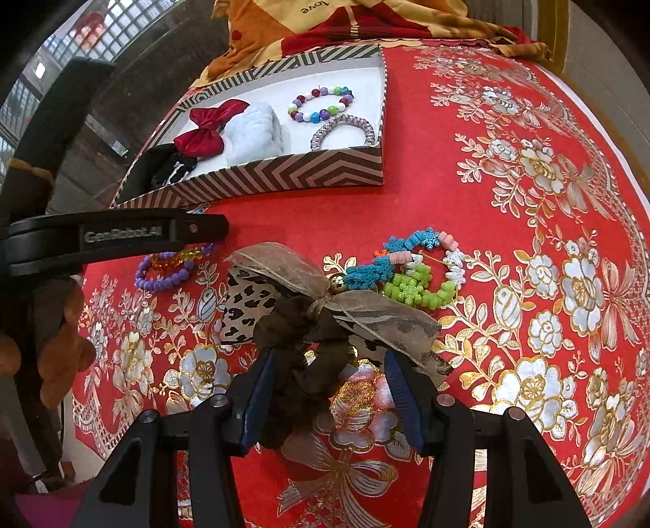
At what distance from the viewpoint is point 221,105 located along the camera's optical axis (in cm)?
23.7

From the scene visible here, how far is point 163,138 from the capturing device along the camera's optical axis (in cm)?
27.3

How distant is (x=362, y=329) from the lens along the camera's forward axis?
116mm

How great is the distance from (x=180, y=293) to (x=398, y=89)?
295 millimetres

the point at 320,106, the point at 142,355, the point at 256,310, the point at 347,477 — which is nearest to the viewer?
the point at 347,477

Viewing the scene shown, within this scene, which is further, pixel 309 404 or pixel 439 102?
pixel 439 102

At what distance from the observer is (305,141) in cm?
19.4

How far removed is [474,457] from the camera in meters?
0.048

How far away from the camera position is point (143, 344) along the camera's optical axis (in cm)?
17.7

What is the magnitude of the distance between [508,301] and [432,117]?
0.572 feet

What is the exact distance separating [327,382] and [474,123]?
0.241 meters

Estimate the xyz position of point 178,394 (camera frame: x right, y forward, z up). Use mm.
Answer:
(-112, 152, -80)

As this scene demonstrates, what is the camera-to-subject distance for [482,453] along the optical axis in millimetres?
94

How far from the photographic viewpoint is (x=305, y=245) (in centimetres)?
16.1

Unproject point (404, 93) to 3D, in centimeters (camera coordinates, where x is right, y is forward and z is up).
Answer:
(8.0, 19.6, 20.5)

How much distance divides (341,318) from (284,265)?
0.042 meters

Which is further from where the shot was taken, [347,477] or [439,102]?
[439,102]

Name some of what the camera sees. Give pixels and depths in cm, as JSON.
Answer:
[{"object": "gauzy ribbon bow", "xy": [284, 264], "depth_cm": 13.4}, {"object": "brown scrunchie", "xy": [300, 353], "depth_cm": 13.1}]
